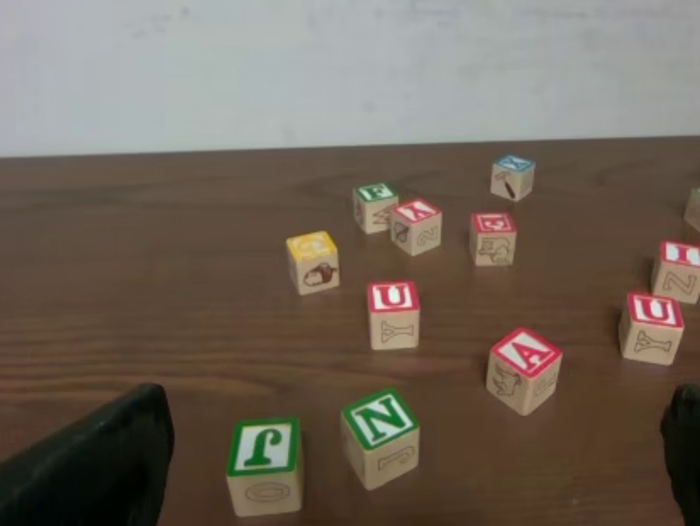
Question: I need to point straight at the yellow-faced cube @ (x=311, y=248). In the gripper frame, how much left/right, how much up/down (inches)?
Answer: left by 2.9 in, down by 4.6 in

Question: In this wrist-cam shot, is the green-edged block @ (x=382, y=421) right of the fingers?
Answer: no

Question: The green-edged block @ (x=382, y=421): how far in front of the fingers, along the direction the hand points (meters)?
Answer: around 0.125 m

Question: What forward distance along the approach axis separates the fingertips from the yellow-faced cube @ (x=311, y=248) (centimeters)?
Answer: around 27.4 cm

